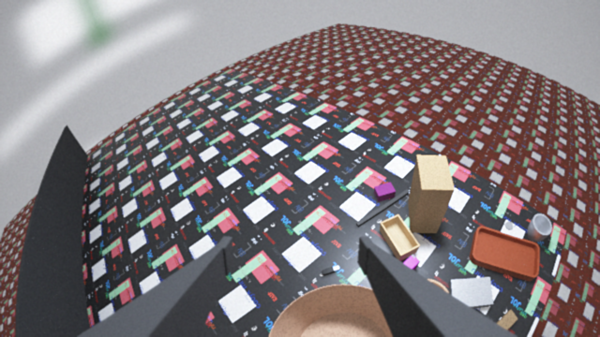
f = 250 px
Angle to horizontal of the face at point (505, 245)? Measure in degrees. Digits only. 1
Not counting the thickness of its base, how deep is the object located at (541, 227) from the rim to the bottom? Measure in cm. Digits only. 5
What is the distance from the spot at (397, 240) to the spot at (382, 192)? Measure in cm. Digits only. 13
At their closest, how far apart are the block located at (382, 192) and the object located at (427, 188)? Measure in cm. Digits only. 4
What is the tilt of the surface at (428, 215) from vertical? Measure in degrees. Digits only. 0
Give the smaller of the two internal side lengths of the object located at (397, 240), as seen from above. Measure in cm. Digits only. 4
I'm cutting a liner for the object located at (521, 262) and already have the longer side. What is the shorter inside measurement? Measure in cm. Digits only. 8
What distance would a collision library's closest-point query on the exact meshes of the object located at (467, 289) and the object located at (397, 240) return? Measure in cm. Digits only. 10
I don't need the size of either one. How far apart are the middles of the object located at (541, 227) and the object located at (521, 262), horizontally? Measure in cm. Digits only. 11
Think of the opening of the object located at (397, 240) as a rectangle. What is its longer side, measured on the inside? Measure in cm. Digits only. 9
